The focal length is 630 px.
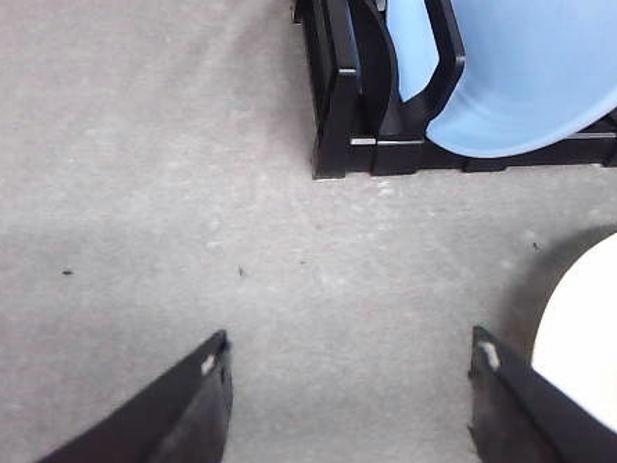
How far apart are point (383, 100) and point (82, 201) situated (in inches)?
5.92

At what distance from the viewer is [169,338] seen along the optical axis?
0.275 meters

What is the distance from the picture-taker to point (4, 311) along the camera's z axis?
0.898ft

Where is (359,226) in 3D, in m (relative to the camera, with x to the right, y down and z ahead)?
(0.025, -0.002, 0.310)

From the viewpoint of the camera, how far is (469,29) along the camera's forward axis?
0.326m

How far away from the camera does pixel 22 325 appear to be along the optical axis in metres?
0.272

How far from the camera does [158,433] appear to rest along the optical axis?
0.293 feet

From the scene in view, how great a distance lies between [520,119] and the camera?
27.2cm

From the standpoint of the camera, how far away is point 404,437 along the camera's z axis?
0.267m

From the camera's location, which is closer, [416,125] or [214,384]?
[214,384]

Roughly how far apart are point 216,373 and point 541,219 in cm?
25.6

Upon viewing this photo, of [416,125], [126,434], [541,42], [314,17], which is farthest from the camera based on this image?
[314,17]

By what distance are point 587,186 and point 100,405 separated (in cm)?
26.3

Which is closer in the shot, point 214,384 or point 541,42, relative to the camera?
point 214,384

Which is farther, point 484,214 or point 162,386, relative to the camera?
point 484,214

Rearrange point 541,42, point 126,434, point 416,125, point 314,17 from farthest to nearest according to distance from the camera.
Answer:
point 314,17 > point 416,125 > point 541,42 > point 126,434

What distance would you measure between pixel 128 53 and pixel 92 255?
0.120 metres

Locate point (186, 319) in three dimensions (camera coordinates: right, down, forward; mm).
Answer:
(-52, 38, 280)

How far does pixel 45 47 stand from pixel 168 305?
0.161 metres

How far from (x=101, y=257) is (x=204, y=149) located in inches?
2.88

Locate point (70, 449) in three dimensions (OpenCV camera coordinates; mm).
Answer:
(-31, 28, 86)

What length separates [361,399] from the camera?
0.893ft

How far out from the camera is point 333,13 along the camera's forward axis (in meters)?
0.279
